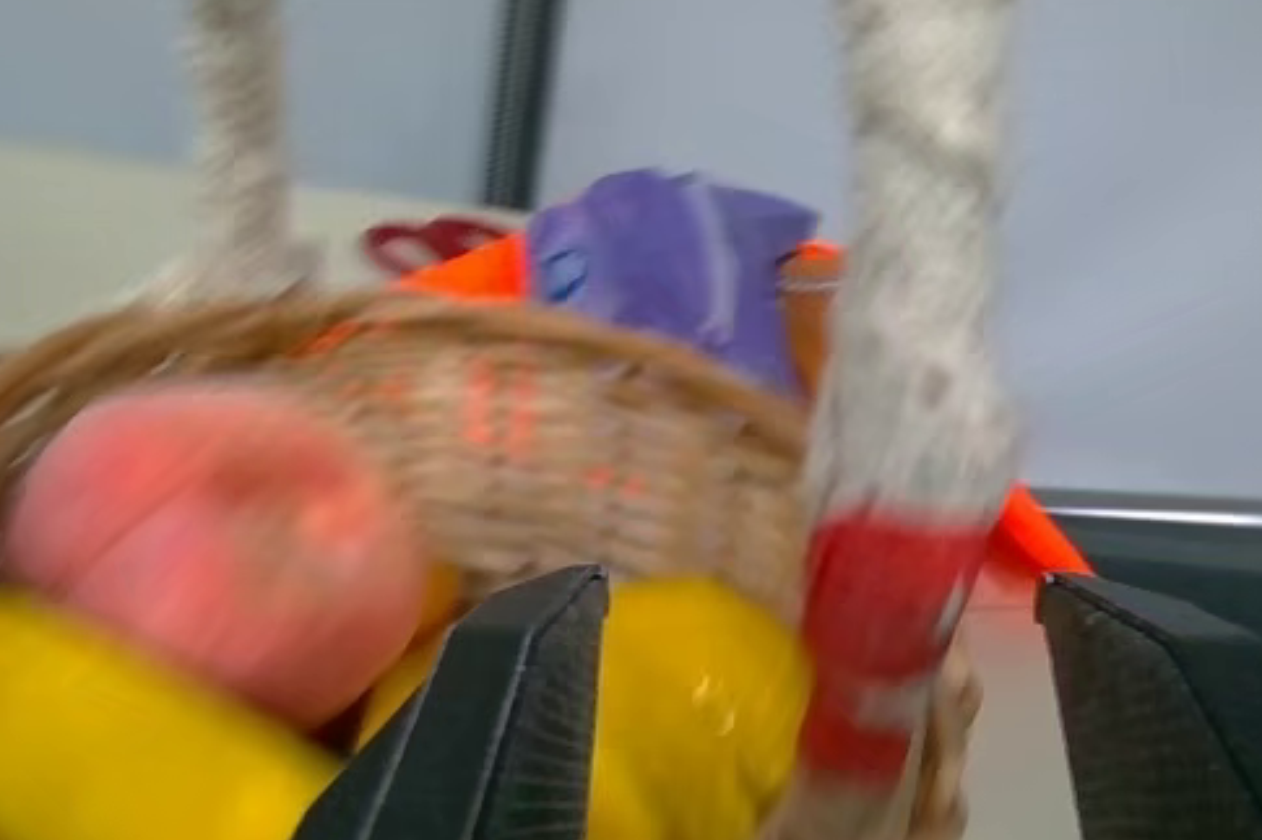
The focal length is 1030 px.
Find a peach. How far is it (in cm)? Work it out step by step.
Location: (209, 521)
Edges: (57, 435), (414, 629)
Apparent size = sqrt((414 - 57)^2 + (629 - 435)^2) = 406 px
True size ≈ 7.2 cm
Depth = focal length * true size / apparent size = 1030 * 7.2 / 406 = 18.3 cm
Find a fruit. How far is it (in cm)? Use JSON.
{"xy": [113, 789], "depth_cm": 14.8}
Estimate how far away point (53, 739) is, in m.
0.151
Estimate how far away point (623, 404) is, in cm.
27.1
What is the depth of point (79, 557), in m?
0.174
